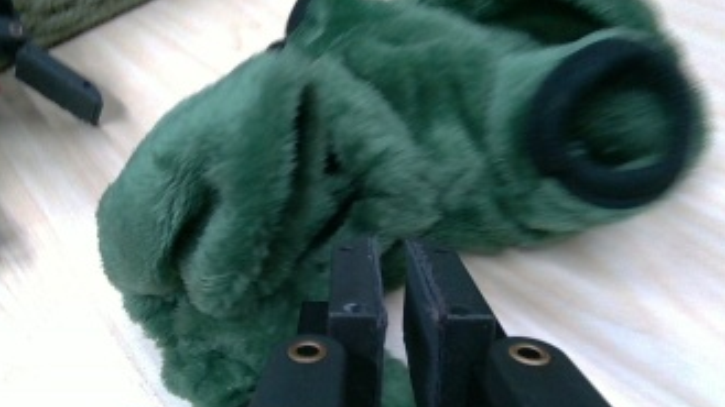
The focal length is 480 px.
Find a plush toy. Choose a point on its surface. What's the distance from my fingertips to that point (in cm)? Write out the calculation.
Where the fingertips would meet: pixel (378, 267), depth ≈ 11.2 cm
Plush toy: pixel (466, 113), depth ≈ 15.9 cm
Forward = object depth - fingertip depth = 15.9 - 11.2 = 4.7 cm
Right of the fingertips ≈ 3.3 cm
Down from the fingertips ≈ -4.9 cm
Total distance = sqrt(forward^2 + right^2 + down^2) = sqrt(4.7^2 + 3.3^2 + (-4.9)^2) = 7.5 cm
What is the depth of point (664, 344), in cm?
15.1
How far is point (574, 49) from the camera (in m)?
0.129
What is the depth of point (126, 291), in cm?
15.2
